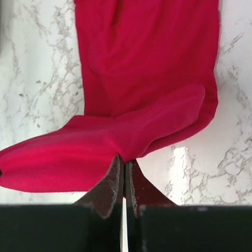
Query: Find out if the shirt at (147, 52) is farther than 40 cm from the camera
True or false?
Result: false
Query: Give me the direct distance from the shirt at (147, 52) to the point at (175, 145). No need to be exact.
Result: 14 cm
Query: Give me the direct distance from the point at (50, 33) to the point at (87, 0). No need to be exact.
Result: 12 cm
